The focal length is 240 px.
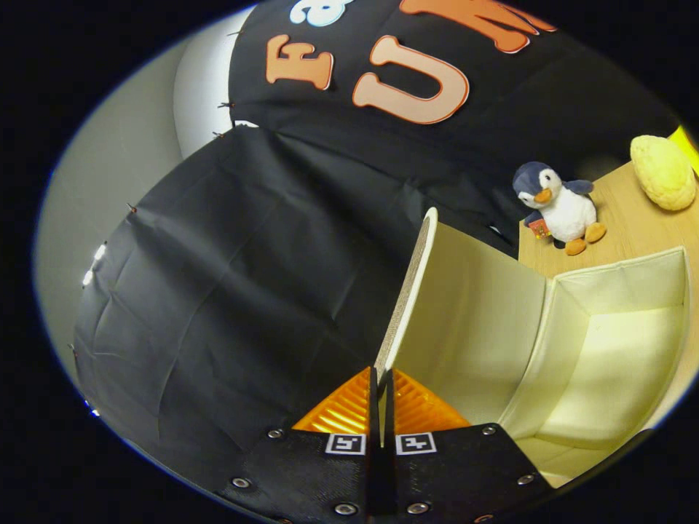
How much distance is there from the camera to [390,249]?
808 millimetres

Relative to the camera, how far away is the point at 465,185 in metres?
0.764

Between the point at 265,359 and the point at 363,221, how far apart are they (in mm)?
603

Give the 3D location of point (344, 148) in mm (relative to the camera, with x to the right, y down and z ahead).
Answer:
(-32, -499, 821)

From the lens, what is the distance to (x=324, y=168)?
0.854 meters

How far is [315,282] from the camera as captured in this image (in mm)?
705

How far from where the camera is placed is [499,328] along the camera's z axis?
0.173 metres

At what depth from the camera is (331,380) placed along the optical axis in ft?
1.937

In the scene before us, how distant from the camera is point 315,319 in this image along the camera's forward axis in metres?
0.656

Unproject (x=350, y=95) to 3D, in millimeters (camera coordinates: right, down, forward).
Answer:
(-23, -608, 583)

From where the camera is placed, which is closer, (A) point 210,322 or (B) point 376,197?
(A) point 210,322

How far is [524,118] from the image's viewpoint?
1.224 feet

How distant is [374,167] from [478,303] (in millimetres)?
810

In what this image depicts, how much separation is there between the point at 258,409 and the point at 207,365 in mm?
206

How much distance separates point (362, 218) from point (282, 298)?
1.355 ft

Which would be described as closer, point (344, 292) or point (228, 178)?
point (344, 292)

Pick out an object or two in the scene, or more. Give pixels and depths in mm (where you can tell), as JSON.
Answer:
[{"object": "plush penguin", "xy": [561, 207], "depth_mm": 312}, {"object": "cream fabric storage box", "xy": [627, 280]}, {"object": "wooden table", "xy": [645, 229]}]

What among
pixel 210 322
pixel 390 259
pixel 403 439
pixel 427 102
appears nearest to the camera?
pixel 403 439
